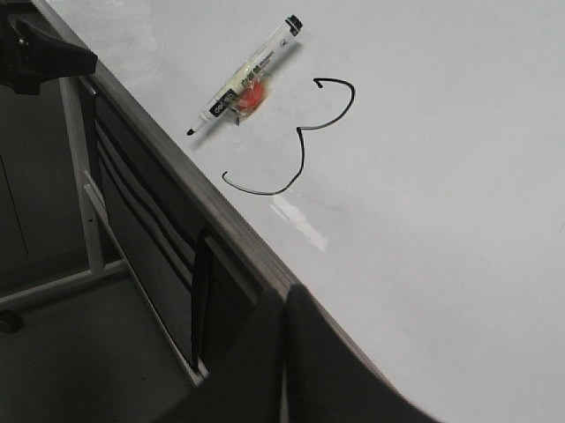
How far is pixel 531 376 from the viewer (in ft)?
0.73

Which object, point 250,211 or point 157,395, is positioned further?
point 157,395

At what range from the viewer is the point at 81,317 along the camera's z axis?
127.4 cm

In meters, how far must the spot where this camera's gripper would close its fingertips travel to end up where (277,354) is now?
0.04

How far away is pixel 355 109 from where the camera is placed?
33.0 cm

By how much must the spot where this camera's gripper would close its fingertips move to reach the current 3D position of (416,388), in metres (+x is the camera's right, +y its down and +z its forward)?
(0.073, 0.074, 0.130)

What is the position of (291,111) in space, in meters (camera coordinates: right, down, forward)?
(0.005, -0.076, 0.363)

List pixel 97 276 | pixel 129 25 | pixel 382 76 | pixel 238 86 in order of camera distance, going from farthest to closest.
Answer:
1. pixel 97 276
2. pixel 129 25
3. pixel 238 86
4. pixel 382 76

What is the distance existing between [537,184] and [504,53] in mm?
96

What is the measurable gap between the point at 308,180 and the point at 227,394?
0.27m

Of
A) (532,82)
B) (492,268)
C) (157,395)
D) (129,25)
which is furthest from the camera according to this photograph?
(157,395)

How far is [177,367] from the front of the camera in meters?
1.18

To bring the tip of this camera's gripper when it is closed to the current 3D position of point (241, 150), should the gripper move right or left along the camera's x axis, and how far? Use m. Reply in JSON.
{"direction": "left", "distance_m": 0.040}

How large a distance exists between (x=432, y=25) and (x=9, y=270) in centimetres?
131.0

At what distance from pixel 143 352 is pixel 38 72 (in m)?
1.00

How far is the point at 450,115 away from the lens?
29.0 centimetres

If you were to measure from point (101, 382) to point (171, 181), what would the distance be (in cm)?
93.0

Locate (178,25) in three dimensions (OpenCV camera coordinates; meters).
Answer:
(-0.123, -0.203, 0.501)

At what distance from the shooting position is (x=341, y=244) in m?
0.30

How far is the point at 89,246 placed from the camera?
49.45 inches

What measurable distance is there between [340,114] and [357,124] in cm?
1.9

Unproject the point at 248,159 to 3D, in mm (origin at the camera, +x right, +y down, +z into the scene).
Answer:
(-32, -36, 370)

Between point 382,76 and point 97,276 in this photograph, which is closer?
point 382,76

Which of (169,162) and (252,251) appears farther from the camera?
(169,162)

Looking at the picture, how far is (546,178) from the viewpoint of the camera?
0.25m

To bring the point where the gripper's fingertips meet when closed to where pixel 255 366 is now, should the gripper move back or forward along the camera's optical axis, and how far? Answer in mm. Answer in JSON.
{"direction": "back", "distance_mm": 42}

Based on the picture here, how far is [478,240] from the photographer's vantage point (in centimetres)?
25.5
